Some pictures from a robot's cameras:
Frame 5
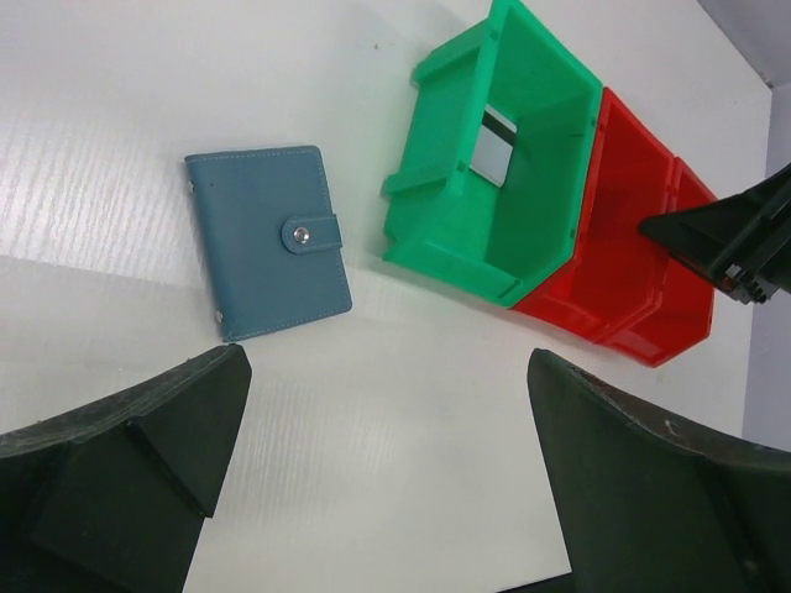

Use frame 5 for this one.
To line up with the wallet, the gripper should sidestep left.
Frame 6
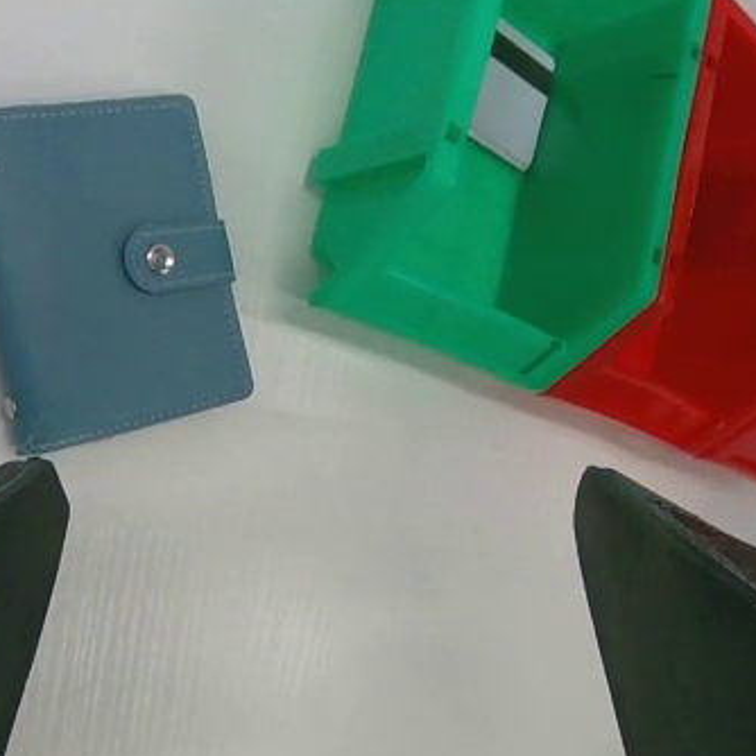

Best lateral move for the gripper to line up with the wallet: left.
